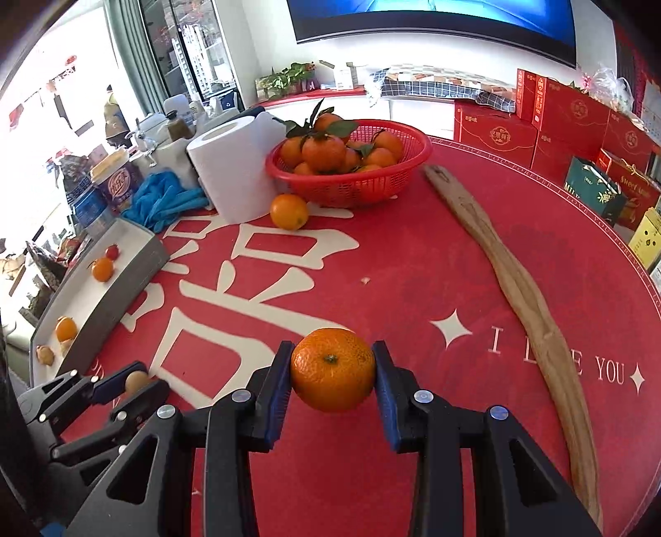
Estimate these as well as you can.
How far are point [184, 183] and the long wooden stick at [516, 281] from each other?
0.395m

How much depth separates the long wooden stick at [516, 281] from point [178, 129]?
0.095m

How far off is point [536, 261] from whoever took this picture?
0.166m

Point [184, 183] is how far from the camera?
0.295m

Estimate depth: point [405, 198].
0.240m

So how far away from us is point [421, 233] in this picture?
0.206m

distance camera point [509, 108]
0.893m

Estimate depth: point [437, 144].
0.319m

